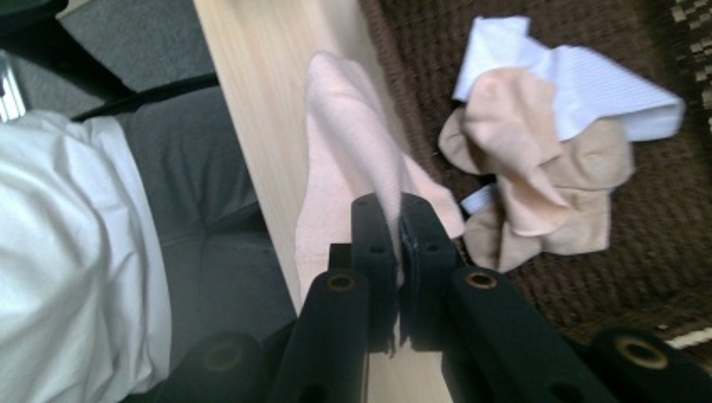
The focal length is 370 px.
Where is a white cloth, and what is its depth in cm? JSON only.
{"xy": [602, 91], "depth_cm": 30.5}
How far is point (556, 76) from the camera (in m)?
0.319
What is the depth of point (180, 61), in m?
1.102
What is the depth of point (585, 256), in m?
0.326
